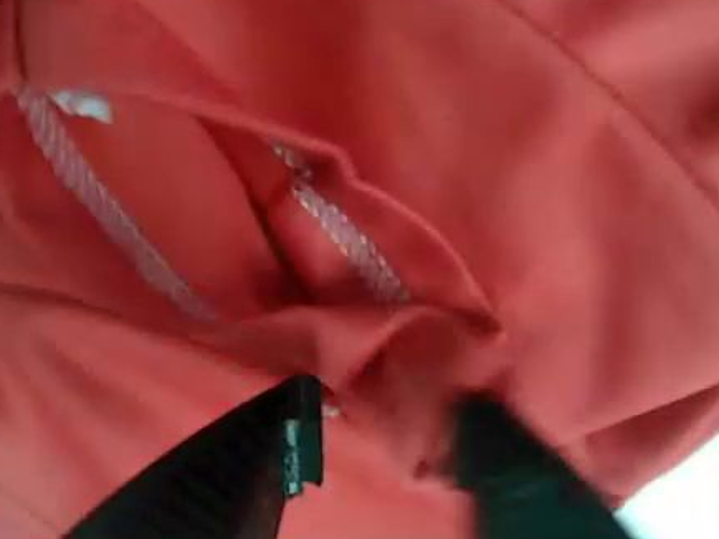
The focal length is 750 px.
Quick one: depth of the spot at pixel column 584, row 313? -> around 13.1 cm
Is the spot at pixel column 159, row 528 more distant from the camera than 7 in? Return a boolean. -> false
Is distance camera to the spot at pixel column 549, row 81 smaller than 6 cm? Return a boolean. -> false
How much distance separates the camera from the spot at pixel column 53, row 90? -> around 11.6 cm
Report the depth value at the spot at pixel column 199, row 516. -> around 9.5 cm
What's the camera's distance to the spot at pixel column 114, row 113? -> around 12.0 cm
